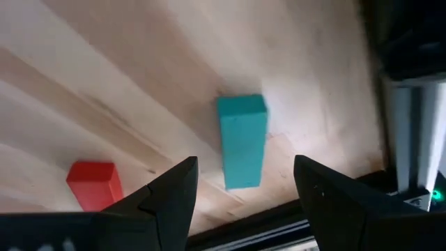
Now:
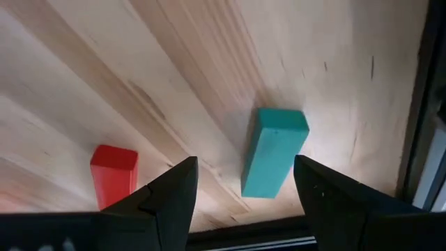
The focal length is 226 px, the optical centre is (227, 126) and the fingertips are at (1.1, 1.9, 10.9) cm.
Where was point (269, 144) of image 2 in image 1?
[233, 132]
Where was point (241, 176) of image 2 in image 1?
[222, 169]
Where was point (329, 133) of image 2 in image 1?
[297, 110]
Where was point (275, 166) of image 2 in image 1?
[249, 153]
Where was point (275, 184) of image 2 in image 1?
[255, 170]
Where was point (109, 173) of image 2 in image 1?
[88, 187]
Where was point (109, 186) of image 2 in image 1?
[92, 198]
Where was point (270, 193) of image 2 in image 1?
[254, 180]
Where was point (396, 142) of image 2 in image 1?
[366, 108]
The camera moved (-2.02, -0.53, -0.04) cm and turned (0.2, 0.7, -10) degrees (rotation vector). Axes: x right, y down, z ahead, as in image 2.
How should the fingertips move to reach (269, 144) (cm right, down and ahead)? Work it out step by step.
Same point in image 1: (233, 132)
Lens distortion: small
Without the rotation = (233, 132) rotated by (-0.2, -0.7, 10) degrees = (229, 133)
Parallax in x = 229 - 269 = -40 px
Pixels from centre = 229 - 227 = 2 px
Depth = (focal length * move right - pixels from centre * move ahead) / parallax = (226 * (-2.02) - 2 * (-0.04)) / (-40) = (-456.52 - (-0.08)) / (-40) = -456.44 / (-40) = 11.4 cm
Right of the camera = (x - centre x) * depth / focal length = (269 - 227) * 11.4 / 226 = 2.1 cm
Down from the camera = (y - centre y) * depth / focal length = (144 - 126) * 11.4 / 226 = 0.9 cm
From the fingertips = (right, down, depth) - fingertips = (2.1, 0.9, 11.4) - (1.1, 1.9, 10.9) = (1.0, -1.0, 0.5) cm
Is that point where the fingertips would close? maybe
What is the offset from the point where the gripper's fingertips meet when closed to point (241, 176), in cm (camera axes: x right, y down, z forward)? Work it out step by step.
Same point in image 1: (222, 169)
Lens distortion: small
Without the rotation = (222, 169) rotated by (-0.2, -0.7, 10) degrees = (212, 168)
Parallax in x = 212 - 241 = -29 px
Pixels from centre = 212 - 227 = -15 px
Depth = (focal length * move right - pixels from centre * move ahead) / parallax = (226 * (-2.02) - (-15) * (-0.04)) / (-29) = (-456.52 - 0.6) / (-29) = -457.12 / (-29) = 15.8 cm
Right of the camera = (x - centre x) * depth / focal length = (241 - 227) * 15.8 / 226 = 1.0 cm
Down from the camera = (y - centre y) * depth / focal length = (176 - 126) * 15.8 / 226 = 3.5 cm
From the fingertips = (right, down, depth) - fingertips = (1.0, 3.5, 15.8) - (1.1, 1.9, 10.9) = (-0.1, 1.6, 4.9) cm
Is that point where the fingertips would close? no
